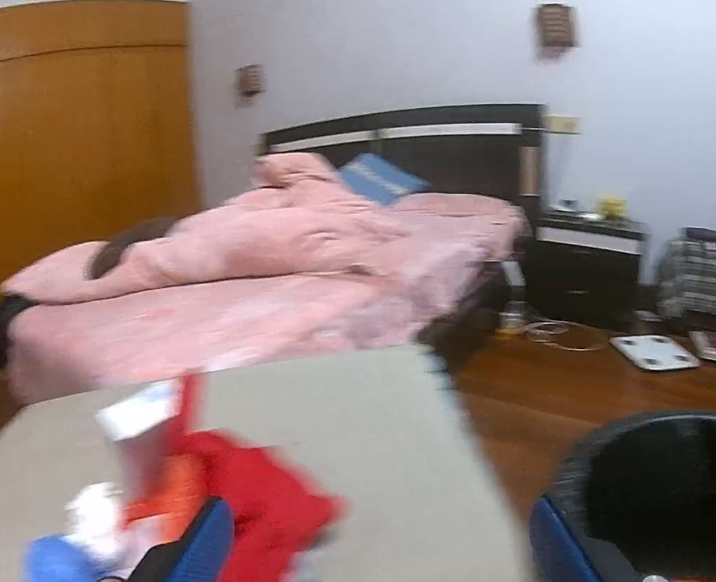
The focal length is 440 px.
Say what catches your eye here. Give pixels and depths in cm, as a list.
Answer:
- grey tabletop (353, 408): 42.1 cm
- wooden wardrobe (48, 167): 243.6 cm

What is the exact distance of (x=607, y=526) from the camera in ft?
0.936

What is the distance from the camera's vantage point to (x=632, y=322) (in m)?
1.652

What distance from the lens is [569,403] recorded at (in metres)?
1.229

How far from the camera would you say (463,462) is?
32.8 centimetres

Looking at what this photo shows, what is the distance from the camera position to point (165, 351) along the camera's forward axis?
2.418 ft

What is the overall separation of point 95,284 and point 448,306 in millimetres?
1134

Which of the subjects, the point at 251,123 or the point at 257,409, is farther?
the point at 251,123

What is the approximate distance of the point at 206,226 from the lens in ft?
3.984

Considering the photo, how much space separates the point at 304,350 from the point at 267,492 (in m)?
0.627

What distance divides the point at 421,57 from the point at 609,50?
3.422 feet

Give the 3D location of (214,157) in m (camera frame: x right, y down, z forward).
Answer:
(-1.194, -1.165, 3.424)

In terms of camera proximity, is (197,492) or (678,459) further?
(678,459)

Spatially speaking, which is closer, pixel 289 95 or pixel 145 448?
pixel 145 448

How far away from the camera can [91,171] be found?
8.979 ft

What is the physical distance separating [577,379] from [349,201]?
3.353 ft

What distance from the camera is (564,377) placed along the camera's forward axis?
1.380m

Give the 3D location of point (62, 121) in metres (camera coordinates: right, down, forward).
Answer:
(-2.111, -1.351, 2.459)
